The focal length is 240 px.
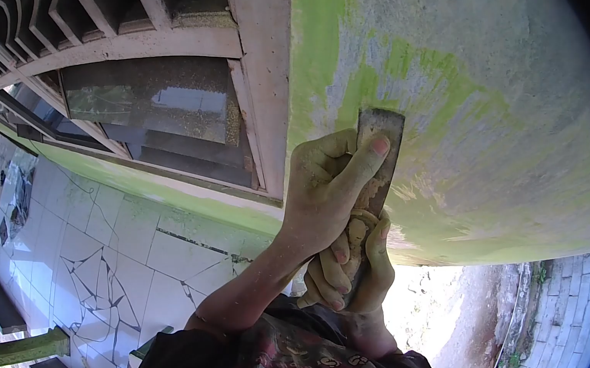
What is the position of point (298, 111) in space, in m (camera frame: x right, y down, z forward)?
(0.004, -0.065, 0.204)

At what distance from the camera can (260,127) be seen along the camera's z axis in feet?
0.97

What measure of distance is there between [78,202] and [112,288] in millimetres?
1149

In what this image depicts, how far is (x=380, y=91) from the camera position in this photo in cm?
15.3

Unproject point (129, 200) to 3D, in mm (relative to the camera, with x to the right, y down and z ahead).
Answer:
(-1636, 142, 1938)

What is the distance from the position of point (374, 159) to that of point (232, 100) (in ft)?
0.63

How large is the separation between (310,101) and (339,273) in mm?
147

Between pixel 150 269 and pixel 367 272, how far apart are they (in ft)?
7.31

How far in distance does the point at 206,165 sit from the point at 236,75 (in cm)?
41.5

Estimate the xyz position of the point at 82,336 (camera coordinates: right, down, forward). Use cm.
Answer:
(-243.3, 176.7, 144.8)

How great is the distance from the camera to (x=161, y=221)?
193.9cm

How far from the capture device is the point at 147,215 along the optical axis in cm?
193.2

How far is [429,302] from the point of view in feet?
6.79

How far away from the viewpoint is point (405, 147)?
20.6 centimetres

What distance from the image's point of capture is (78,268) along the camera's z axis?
165.6 cm

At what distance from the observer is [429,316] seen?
79.38 inches

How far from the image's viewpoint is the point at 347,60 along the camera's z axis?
0.440 ft
